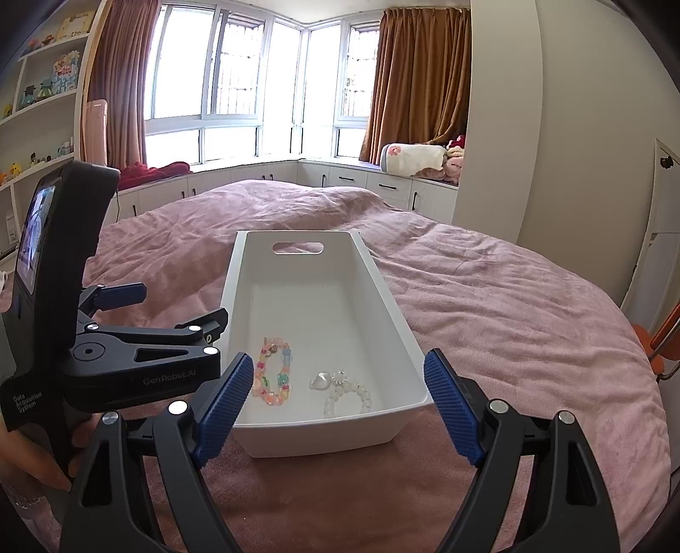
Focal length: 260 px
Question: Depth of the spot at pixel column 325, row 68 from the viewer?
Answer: approximately 221.7 centimeters

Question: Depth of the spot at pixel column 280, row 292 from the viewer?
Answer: approximately 42.1 centimeters

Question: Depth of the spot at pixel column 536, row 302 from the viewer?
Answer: approximately 44.7 centimeters

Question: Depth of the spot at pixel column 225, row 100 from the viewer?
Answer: approximately 188.0 centimeters

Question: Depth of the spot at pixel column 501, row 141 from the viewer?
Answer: approximately 98.0 centimeters

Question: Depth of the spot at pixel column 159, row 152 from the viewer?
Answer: approximately 158.9 centimeters

